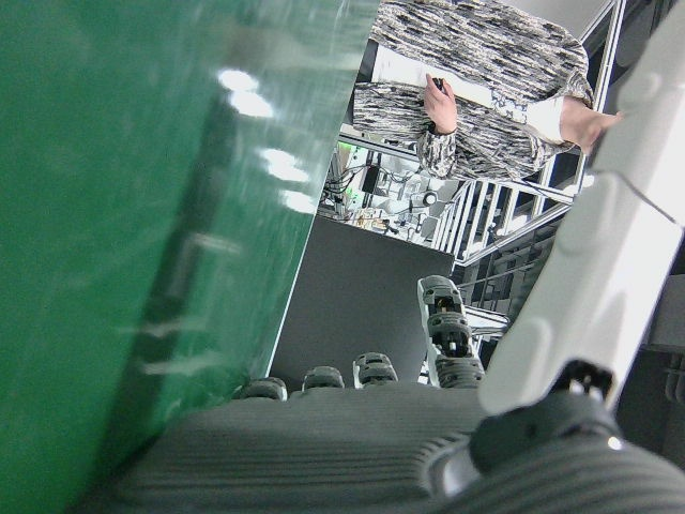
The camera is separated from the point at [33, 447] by 8.9 cm.
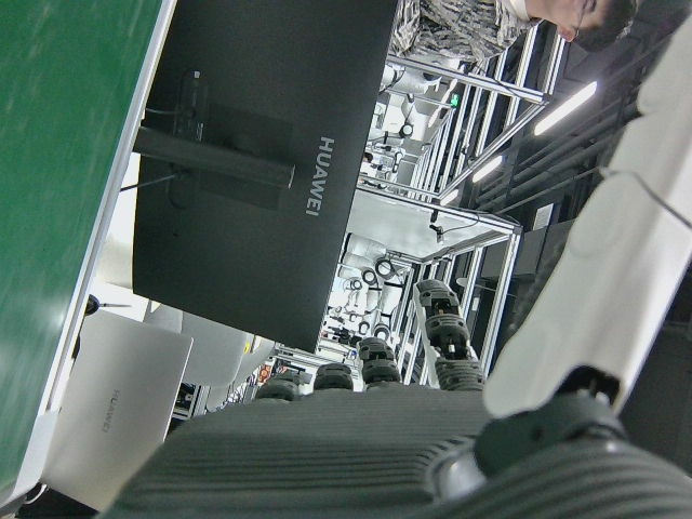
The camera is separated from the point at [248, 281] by 75.7 cm.
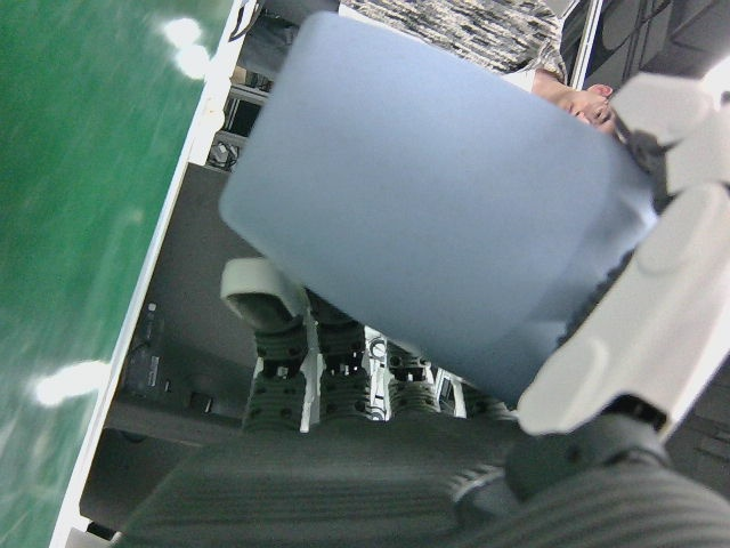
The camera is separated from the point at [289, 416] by 15.3 cm.
